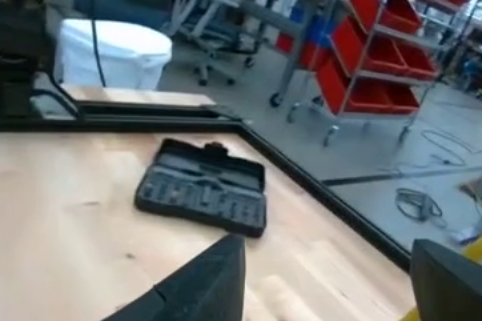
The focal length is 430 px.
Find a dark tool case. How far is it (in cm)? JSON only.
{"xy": [201, 185], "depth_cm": 54.9}
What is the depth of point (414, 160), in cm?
363.2
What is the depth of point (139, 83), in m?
1.746
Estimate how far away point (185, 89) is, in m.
3.266
